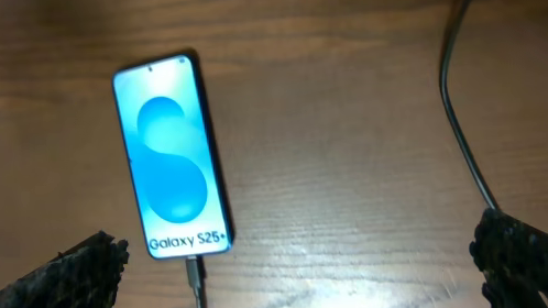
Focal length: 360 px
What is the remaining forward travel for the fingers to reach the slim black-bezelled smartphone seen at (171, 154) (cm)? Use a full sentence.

The approach-axis offset between the TCP and the slim black-bezelled smartphone seen at (171, 154) is 17.6 cm.

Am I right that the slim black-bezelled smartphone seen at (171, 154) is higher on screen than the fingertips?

Yes.

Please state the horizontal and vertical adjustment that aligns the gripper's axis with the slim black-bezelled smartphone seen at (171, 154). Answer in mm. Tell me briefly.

It's 90 mm left and 68 mm down.

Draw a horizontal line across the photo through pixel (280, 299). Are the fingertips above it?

Yes.

